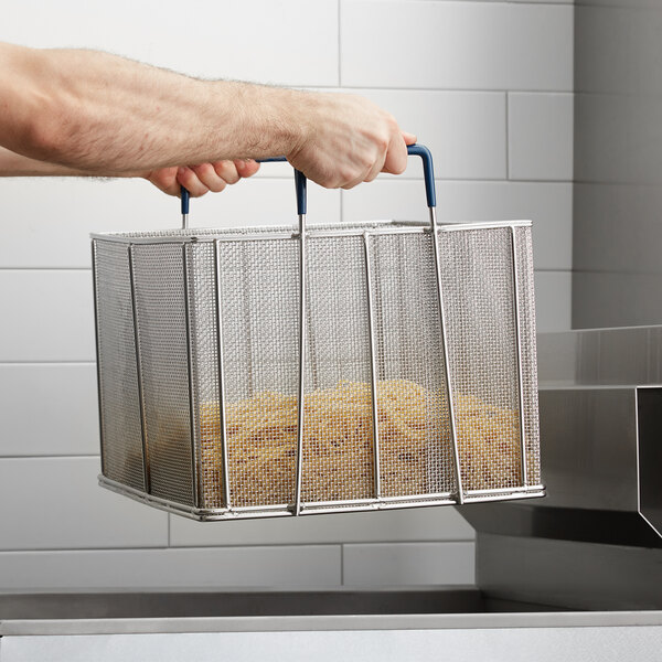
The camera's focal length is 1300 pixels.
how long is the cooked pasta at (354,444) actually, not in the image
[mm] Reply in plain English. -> Roughly 260 mm.
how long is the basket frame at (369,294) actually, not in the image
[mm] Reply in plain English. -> Roughly 353 mm.
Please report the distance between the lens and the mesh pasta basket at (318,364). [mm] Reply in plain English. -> Around 1084 mm.
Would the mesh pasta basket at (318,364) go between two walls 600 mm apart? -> yes
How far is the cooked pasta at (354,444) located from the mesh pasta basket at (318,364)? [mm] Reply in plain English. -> I get 74 mm.
